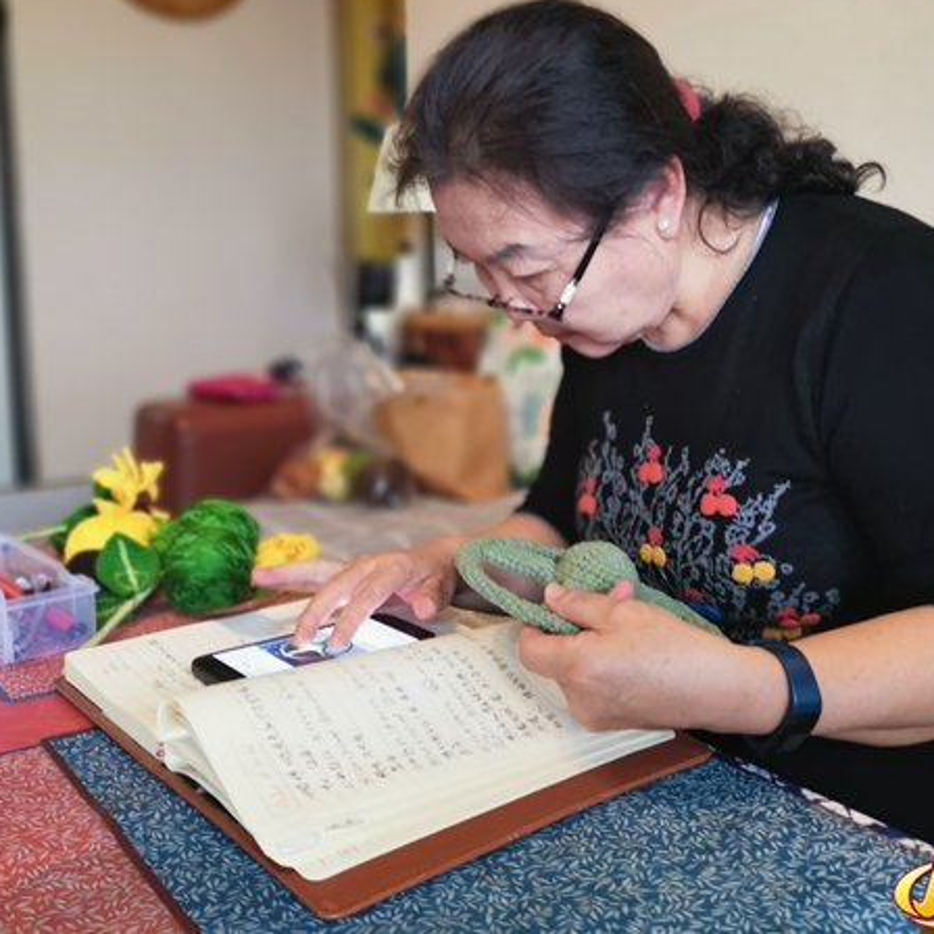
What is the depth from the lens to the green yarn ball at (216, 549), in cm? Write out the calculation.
Opposite edges: (208, 498), (208, 612)
Physical size across the view ~ 9.6 cm
Apparent size = 612 - 498 = 114 px
Focal length ~ 1140 px
Distance from the camera = focal length * physical size / apparent size = 1140 * 9.6 / 114 = 96.0 cm
